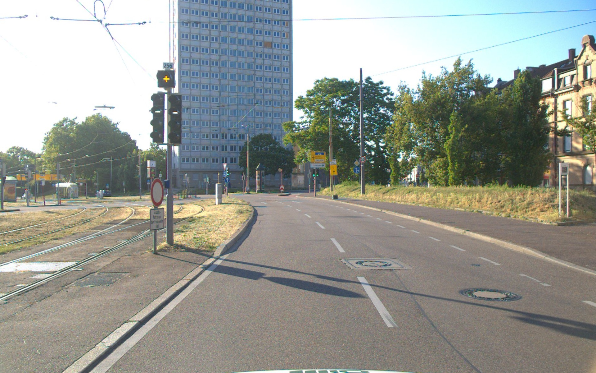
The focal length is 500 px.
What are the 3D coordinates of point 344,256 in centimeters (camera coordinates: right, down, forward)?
(91, 150, 1085)

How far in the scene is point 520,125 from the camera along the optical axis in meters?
42.4

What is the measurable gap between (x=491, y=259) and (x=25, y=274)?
8943 millimetres

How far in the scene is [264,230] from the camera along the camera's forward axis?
17432 millimetres

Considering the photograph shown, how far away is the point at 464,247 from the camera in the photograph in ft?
41.3

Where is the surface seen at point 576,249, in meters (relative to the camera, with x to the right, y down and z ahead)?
(6.34, 1.45, 11.62)

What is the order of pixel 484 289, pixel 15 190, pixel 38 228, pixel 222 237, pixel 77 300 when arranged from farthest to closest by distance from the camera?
1. pixel 15 190
2. pixel 38 228
3. pixel 222 237
4. pixel 484 289
5. pixel 77 300

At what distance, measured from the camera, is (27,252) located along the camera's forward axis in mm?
11676

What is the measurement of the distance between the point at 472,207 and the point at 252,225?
11265 mm

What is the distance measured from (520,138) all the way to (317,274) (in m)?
38.1

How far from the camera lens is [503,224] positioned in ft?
58.0

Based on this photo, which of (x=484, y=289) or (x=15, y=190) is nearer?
(x=484, y=289)

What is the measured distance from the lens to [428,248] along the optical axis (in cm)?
1236

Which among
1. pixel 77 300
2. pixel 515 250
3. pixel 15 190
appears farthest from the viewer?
pixel 15 190

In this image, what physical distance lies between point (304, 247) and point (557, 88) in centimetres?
5407

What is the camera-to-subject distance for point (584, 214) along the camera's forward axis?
65.4ft

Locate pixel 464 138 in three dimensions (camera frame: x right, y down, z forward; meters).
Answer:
(15.16, -4.05, 46.92)

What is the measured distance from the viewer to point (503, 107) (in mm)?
46999

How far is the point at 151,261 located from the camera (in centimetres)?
994

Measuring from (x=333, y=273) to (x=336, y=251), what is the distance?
2736 mm

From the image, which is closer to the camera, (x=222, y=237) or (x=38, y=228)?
(x=222, y=237)

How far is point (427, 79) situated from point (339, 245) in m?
39.2

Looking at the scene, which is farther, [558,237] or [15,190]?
[15,190]
